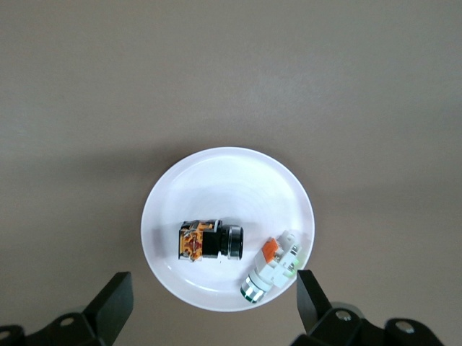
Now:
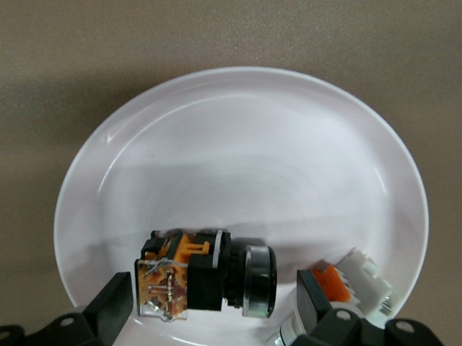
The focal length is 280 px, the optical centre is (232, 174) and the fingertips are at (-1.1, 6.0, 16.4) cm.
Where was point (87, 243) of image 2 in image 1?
[152, 227]
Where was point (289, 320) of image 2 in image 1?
[253, 269]
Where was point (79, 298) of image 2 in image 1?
[148, 254]
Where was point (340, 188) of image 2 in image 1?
[274, 199]
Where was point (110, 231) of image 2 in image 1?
[163, 221]
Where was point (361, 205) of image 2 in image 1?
[285, 207]
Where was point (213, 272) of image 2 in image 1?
[214, 234]
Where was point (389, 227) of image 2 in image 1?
[300, 218]
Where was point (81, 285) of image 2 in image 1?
[149, 247]
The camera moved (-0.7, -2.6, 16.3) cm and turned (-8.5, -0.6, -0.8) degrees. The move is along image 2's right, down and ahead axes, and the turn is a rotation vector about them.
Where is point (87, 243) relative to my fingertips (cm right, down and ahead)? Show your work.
In image 1: (152, 227)
Lens distortion: small
Without the rotation = (152, 227) rotated by (8.5, 0.6, 0.8) degrees = (156, 184)
Disparity in x = 156 - 87 = 69 px
Pixels from centre = 156 - 232 = -76 px
Depth = (focal length × move right - pixels from centre × move ahead) / disparity = (280 × (-0.7) - (-76) × 16.3) / 69 = (-196 - (-1238.8)) / 69 = 1042.8 / 69 = 15.1 cm
Right of the camera = (x - centre x) × depth / focal length = (87 - 232) × 15.1 / 280 = -7.8 cm
Down from the camera = (y - centre y) × depth / focal length = (243 - 174) × 15.1 / 280 = 3.7 cm
From the fingertips = (right, down, depth) - fingertips = (-7.8, 3.7, 15.1) - (-1.1, 6.0, 16.4) = (-6.7, -2.3, -1.3) cm
Between the fingers? no
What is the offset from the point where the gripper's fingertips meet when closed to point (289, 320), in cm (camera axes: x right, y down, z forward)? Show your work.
In image 1: (253, 269)
Lens distortion: small
Without the rotation = (253, 269) rotated by (8.5, 0.6, 0.8) degrees = (254, 225)
Disparity in y = 225 - 320 = -95 px
Pixels from centre = 225 - 174 = 51 px
Depth = (focal length × move down - pixels from centre × move ahead) / disparity = (280 × (-2.6) - 51 × 16.3) / (-95) = (-728 - 831.3) / (-95) = -1559.3 / (-95) = 16.4 cm
Right of the camera ≈ 3.3 cm
Down from the camera ≈ 8.7 cm
From the fingertips = (right, down, depth) - fingertips = (3.3, 8.7, 16.4) - (-1.1, 6.0, 16.4) = (4.4, 2.7, 0.0) cm
Between the fingers? no
